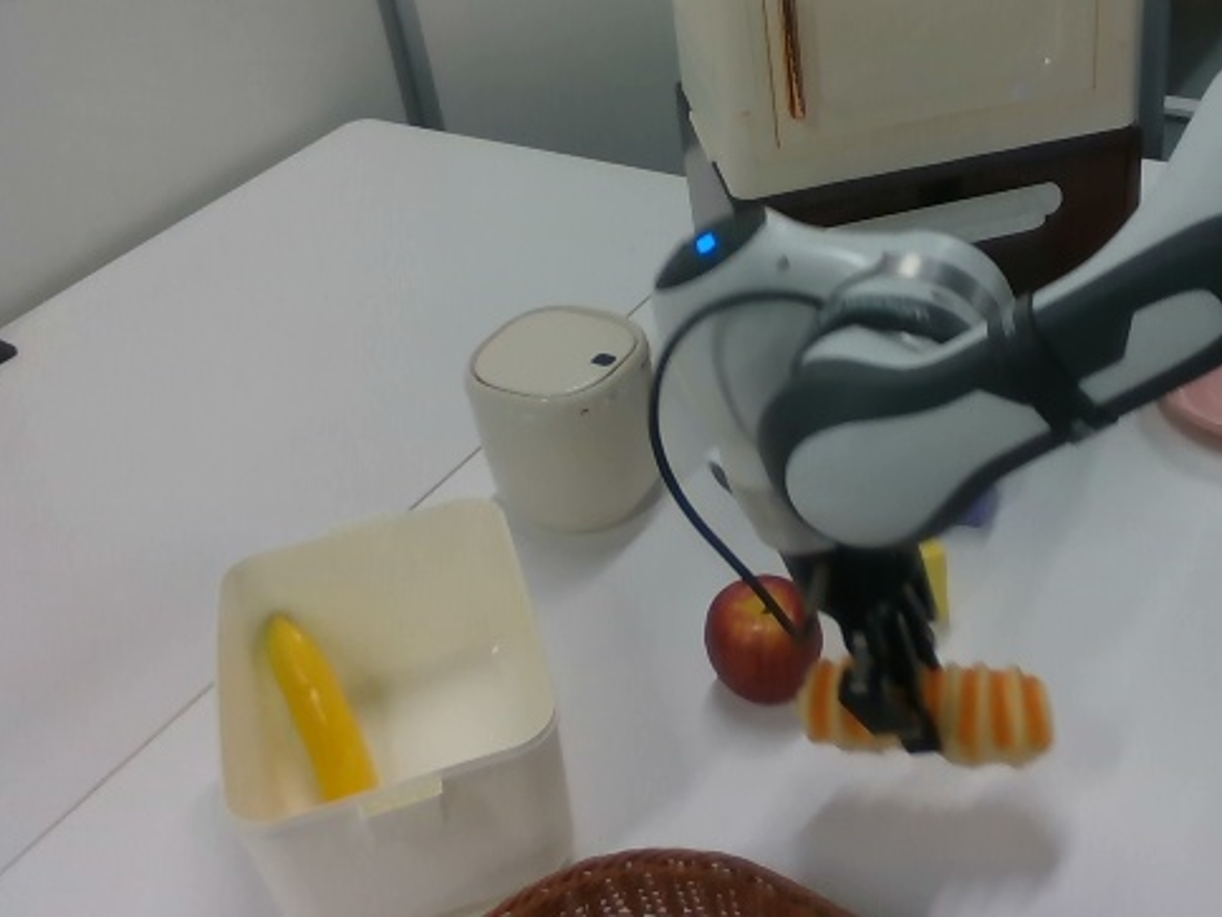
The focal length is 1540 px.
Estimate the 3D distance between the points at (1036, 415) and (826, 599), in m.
0.252
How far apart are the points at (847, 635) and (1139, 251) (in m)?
0.338
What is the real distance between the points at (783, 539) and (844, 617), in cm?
6.5
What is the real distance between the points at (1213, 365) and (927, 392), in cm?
11.7
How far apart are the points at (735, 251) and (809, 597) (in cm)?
22.1
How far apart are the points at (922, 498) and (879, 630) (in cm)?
21.5
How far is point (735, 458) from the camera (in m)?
0.809
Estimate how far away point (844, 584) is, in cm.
84.2
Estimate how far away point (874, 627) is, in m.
0.859
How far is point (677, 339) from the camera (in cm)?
77.1
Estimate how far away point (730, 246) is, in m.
0.755
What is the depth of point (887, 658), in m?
0.868
